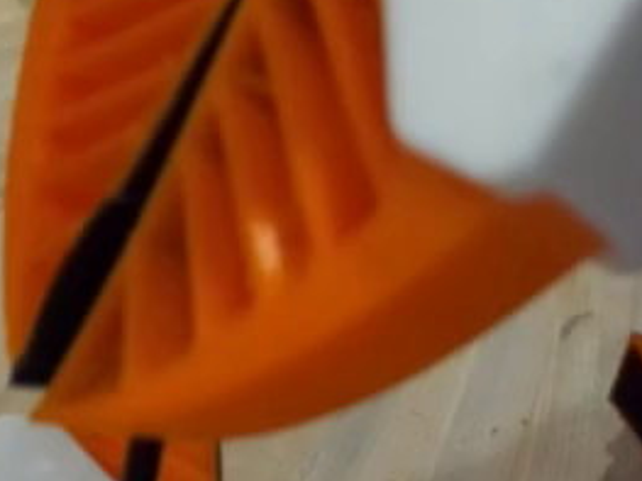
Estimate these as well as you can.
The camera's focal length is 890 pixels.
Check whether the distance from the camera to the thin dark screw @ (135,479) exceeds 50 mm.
Yep
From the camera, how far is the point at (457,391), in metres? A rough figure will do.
0.46 m or so.
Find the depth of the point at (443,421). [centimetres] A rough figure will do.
The depth is 43 cm.
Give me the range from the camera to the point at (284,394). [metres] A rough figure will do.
About 0.09 m.
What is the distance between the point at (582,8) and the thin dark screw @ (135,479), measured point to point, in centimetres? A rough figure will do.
I get 7 cm.
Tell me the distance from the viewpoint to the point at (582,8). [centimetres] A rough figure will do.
The depth is 7 cm.
